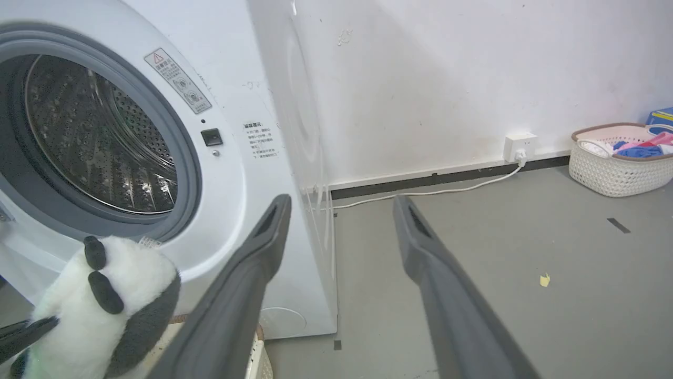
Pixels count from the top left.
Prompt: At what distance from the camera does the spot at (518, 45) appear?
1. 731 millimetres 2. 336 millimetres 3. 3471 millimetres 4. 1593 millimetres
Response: 1

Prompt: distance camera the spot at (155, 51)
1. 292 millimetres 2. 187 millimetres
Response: 1

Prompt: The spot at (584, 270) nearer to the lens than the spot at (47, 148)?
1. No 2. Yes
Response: 1

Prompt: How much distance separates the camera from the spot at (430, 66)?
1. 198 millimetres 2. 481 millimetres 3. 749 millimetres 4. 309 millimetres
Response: 3

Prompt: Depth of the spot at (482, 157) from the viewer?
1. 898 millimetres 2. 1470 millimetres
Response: 1

